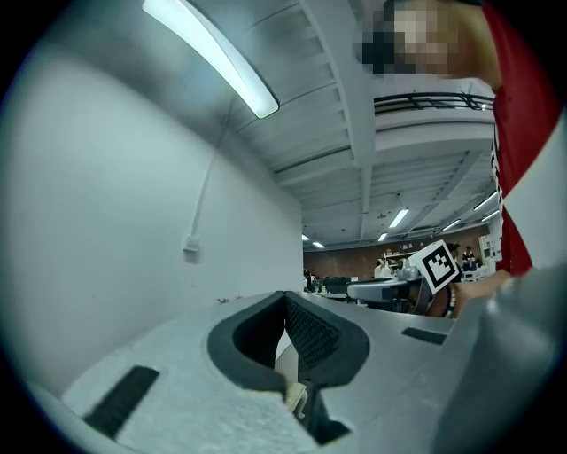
[request] Quick one: depth of the spot at (191,179) (feet)? Just the number.
[reply] 2.7
[request] Given the spot at (346,156) and the spot at (239,243), return the one closer to the camera.
[reply] spot at (239,243)
[request] What is the true 3D distance from the spot at (351,274) to the spot at (346,156) (feet)? Just the number.
[reply] 14.9
[request] So how far away from us is the spot at (346,160) in this picture (feet)? Just the number.
[reply] 4.9
[request] Give me the depth of the spot at (389,243). (in feet) Just the number.
[reply] 14.4
[request] Checking: how far is the spot at (351,274) from my camera right now (feet)? Just the number.
[reply] 15.2
